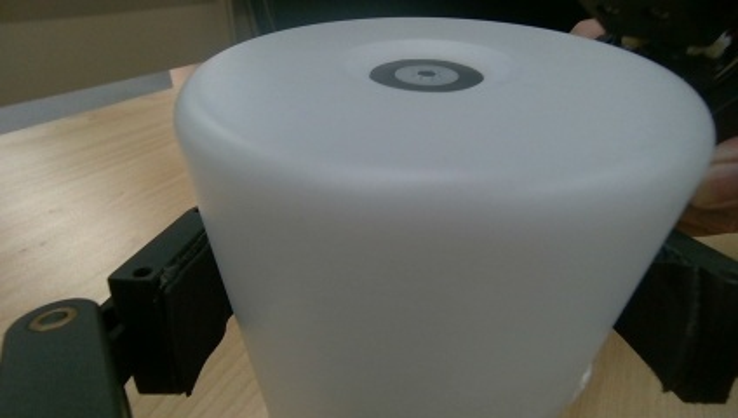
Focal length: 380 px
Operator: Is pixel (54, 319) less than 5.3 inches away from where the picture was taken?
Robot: Yes.
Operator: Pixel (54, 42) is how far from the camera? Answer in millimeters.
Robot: 1197 millimeters.
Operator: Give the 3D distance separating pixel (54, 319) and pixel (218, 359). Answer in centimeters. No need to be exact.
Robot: 13 centimeters.
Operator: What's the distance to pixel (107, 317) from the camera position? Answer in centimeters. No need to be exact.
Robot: 7 centimeters.
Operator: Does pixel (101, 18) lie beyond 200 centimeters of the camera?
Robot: No.
